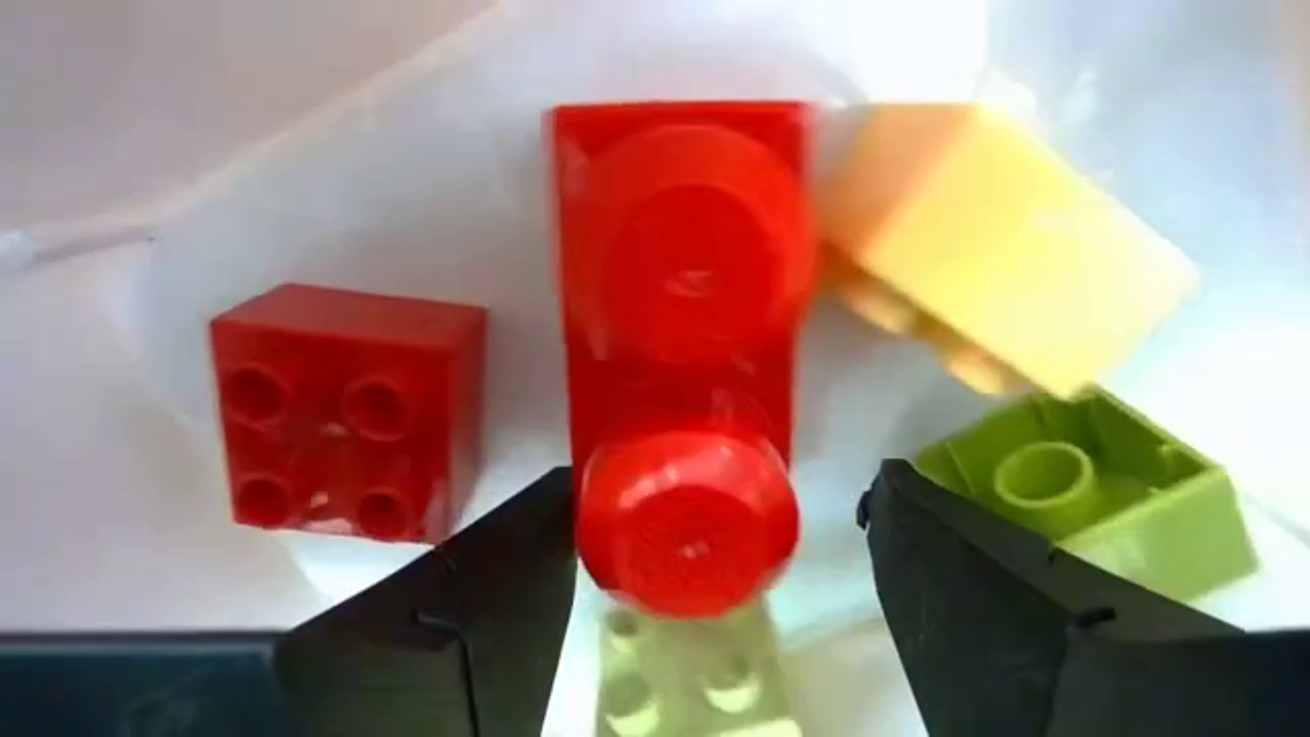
Prompt: Of the two, the green block at pixel (1071, 467) and the yellow block at pixel (997, 263), which one is farther back?
Response: the green block

Prompt: will need to grip the yellow block at pixel (997, 263), how wide is it
Give it in millimeters.
Response: approximately 23mm

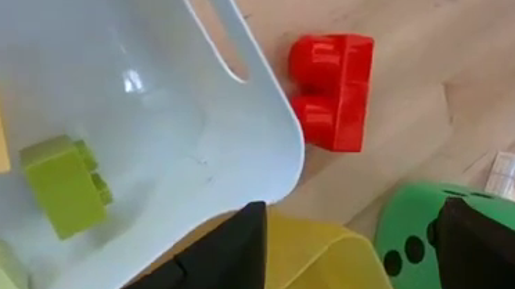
Prompt: Of the two, the green block at pixel (74, 195) and the red block at pixel (328, 60), which one is farther back?
Response: the red block

Prompt: will need to grip the red block at pixel (328, 60), how wide is it
Give it in millimeters.
Response: approximately 38mm

